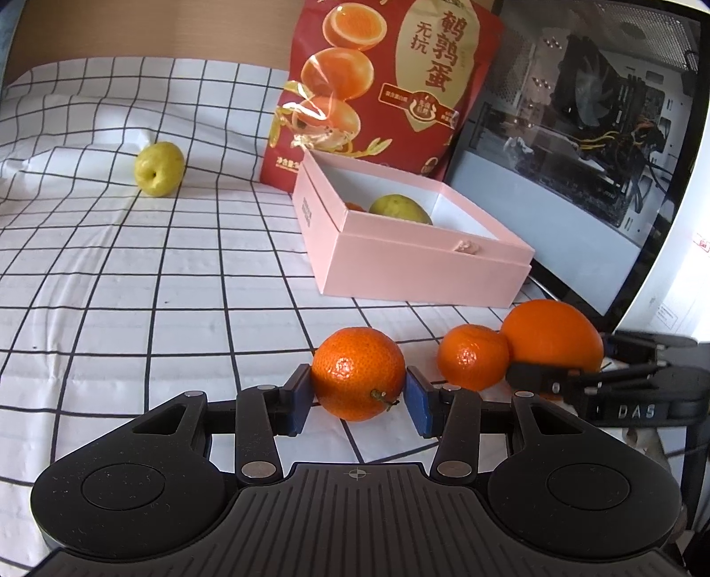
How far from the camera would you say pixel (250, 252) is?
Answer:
10.4 inches
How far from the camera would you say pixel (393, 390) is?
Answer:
5.1 inches
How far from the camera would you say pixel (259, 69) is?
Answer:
14.6 inches
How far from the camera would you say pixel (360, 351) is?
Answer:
5.1 inches
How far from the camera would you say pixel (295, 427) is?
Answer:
3.9 inches
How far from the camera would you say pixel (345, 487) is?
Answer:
2.2 inches
